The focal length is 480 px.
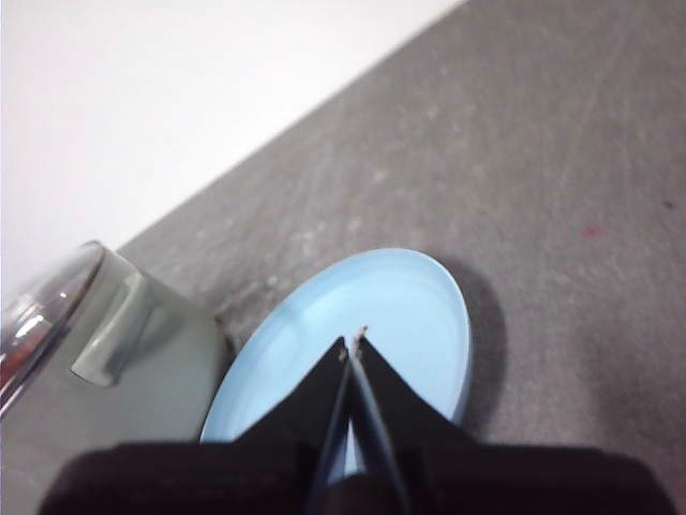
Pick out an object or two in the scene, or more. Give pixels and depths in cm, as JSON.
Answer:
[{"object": "blue plate", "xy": [408, 312], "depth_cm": 30.9}]

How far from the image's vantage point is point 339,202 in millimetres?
489

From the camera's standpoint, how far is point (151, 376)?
1.018 ft

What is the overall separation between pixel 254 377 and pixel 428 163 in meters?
0.230

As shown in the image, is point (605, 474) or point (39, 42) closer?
point (605, 474)

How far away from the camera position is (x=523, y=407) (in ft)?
0.729

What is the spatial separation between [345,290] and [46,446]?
0.666ft

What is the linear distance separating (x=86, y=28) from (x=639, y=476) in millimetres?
907

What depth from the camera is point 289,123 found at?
32.15 inches

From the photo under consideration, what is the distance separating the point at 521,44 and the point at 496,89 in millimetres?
65

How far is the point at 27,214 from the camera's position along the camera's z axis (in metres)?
1.013

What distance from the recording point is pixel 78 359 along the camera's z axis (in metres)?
0.285

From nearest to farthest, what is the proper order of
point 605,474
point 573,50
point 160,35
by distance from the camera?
point 605,474 < point 573,50 < point 160,35

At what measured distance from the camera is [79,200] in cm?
98.0

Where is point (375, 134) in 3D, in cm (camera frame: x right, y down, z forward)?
(2.7, -13.7, 54.3)

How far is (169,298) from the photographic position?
0.363 metres

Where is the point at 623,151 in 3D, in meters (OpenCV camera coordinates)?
(0.158, -0.061, 0.283)

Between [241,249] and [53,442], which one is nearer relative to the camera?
[53,442]
